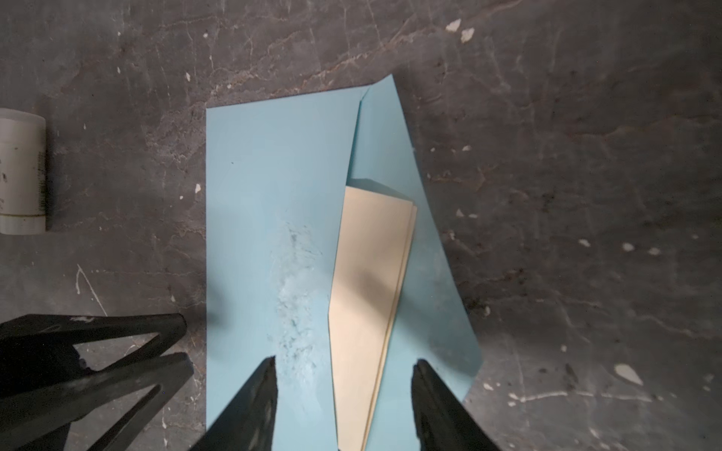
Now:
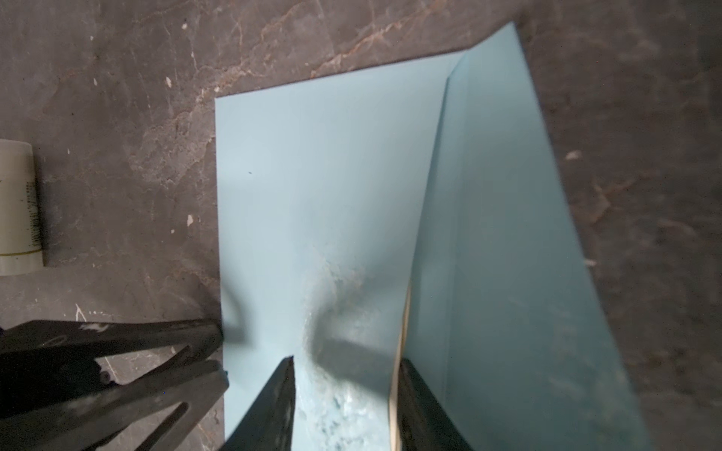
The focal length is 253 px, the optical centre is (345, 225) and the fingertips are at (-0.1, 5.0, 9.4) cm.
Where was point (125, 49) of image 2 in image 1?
[150, 47]
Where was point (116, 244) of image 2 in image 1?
[125, 209]
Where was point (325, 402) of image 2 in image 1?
[286, 324]
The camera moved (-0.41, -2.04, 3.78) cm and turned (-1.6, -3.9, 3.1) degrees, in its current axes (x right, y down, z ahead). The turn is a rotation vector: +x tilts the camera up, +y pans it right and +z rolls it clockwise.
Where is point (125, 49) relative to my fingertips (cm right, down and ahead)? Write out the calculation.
Same point in image 1: (150, 47)
Lens distortion: small
Without the rotation = (150, 47) rotated by (1.6, 3.9, -3.1) degrees = (164, 56)
Parallax in x = 164 - 125 = 39 px
Pixels from centre = 164 - 345 = -181 px
Depth = (focal length · move right - pixels from centre · move ahead) / parallax = (253 · (-0.41) - (-181) · 3.78) / 39 = (-103.73 - (-684.18)) / 39 = 580.45 / 39 = 14.9 cm
Right of the camera ≈ -12.9 cm
Down from the camera ≈ -9.7 cm
From the fingertips = (right, down, depth) - fingertips = (-12.9, -9.7, 14.9) - (-0.1, 5.0, 9.4) = (-12.8, -14.7, 5.5) cm
Between the fingers? no
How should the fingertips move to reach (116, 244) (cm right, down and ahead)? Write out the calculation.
Same point in image 1: (125, 209)
Lens distortion: small
Without the rotation = (125, 209) rotated by (1.6, 3.9, -3.1) degrees = (153, 214)
Parallax in x = 153 - 116 = 37 px
Pixels from centre = 153 - 345 = -192 px
Depth = (focal length · move right - pixels from centre · move ahead) / parallax = (253 · (-0.41) - (-192) · 3.78) / 37 = (-103.73 - (-725.76)) / 37 = 622.03 / 37 = 16.8 cm
Right of the camera = (x - centre x) · depth / focal length = (116 - 345) · 16.8 / 253 = -15.2 cm
Down from the camera = (y - centre y) · depth / focal length = (244 - 225) · 16.8 / 253 = 1.3 cm
From the fingertips = (right, down, depth) - fingertips = (-15.2, 1.3, 16.8) - (-0.1, 5.0, 9.4) = (-15.1, -3.7, 7.4) cm
Between the fingers? no
